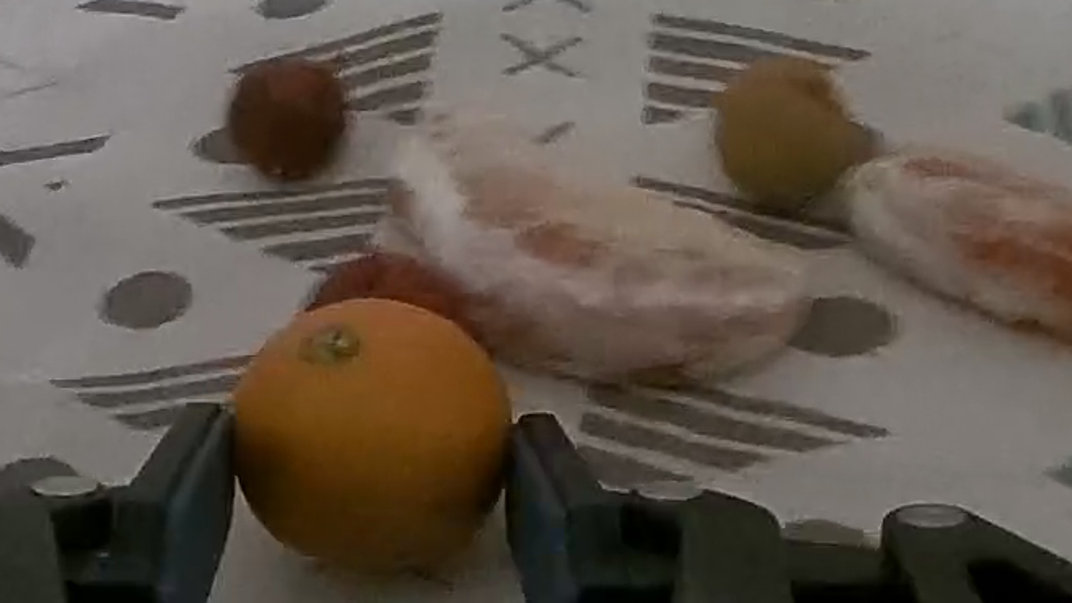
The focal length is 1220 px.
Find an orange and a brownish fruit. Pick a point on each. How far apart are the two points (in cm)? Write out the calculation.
Orange: pixel (373, 424), depth ≈ 12.3 cm
Brownish fruit: pixel (292, 108), depth ≈ 24.0 cm
Offset across the image ≈ 4.0 cm
Depth offset = 24.0 - 12.3 = 11.7 cm
Total distance = sqrt(offset across the image^2 + depth offset^2) = sqrt(4.0^2 + 11.7^2) = 12.4 cm
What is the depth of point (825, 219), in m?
0.207
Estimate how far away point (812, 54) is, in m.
0.239
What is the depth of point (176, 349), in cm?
21.2
